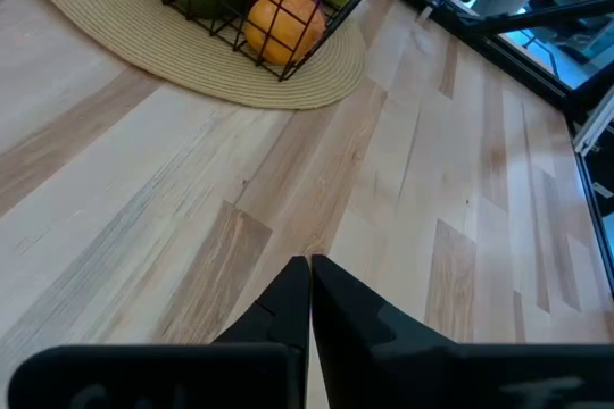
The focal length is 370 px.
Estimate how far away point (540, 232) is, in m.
0.407
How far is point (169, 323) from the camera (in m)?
0.201
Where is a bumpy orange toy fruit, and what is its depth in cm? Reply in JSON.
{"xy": [287, 30], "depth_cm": 32.0}
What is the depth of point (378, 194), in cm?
32.8
